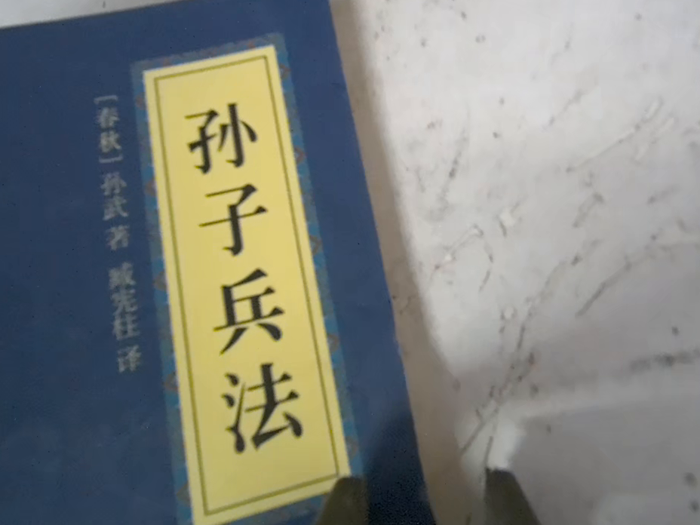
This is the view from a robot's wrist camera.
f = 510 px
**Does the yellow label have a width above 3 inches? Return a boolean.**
False

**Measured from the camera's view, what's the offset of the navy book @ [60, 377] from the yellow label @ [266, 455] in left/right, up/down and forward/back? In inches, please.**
Left: 1.7 inches; up: 0.5 inches; forward: 0.1 inches

